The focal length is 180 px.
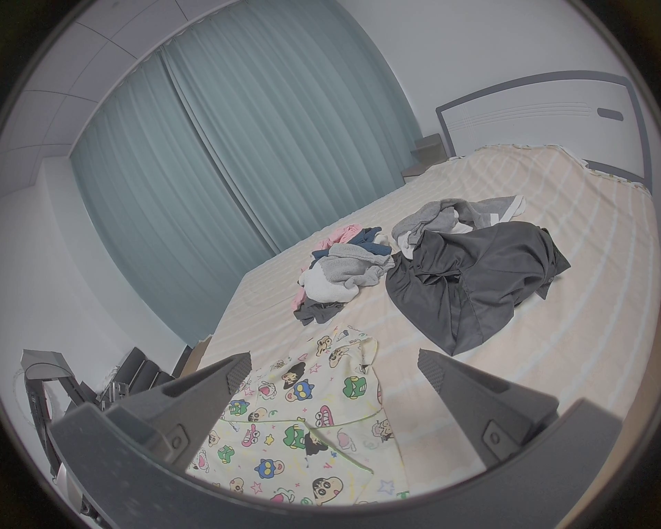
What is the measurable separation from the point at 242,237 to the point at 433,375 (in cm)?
158.1

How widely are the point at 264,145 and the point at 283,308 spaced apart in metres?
1.258

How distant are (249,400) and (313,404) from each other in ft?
0.607

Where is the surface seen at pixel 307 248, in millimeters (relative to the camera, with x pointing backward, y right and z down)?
(-1045, -134, -95)

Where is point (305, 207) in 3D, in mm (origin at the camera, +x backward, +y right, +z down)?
(-1424, -201, -476)

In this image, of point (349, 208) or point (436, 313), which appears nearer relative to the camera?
point (436, 313)

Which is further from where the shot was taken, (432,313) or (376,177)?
(376,177)

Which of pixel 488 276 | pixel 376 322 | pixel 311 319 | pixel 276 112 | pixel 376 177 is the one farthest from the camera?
pixel 376 177

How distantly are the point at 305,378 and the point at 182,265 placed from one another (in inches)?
66.76

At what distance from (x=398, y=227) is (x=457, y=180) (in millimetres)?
561

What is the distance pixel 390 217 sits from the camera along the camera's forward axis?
0.828 metres

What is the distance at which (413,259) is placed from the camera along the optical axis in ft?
1.431

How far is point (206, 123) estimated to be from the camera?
98.6 centimetres

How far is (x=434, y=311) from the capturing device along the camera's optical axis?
30.9 cm

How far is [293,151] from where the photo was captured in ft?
4.065

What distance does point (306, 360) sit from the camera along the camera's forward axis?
378 mm

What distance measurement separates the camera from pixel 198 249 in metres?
1.359

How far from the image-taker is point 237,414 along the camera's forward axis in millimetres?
314

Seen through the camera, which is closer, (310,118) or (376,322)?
(376,322)

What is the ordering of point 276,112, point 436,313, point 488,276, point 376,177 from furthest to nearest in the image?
point 376,177
point 276,112
point 436,313
point 488,276

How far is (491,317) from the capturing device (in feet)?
0.688

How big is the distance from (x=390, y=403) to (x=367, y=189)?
1.537m

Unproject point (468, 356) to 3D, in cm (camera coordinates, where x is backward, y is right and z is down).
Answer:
(-21.7, 21.7, 14.4)
